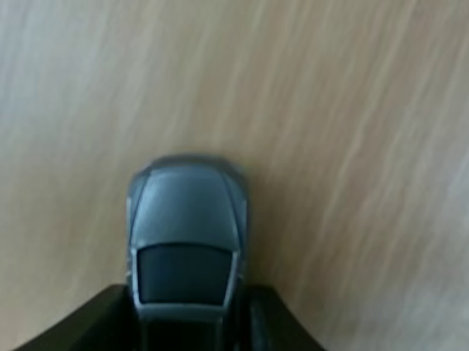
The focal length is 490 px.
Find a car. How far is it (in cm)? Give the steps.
Position in the image: (187, 198)
Endpoints: (133, 301), (240, 301)
Size in pixels = 240 - 133 = 107 px
Actual size ≈ 2.1 cm
Distance from the camera = focal length * actual size / size in pixels = 490 * 2.1 / 107 = 9.6 cm
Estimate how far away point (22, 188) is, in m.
0.115
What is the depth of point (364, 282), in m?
0.110
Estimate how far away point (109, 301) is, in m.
0.101
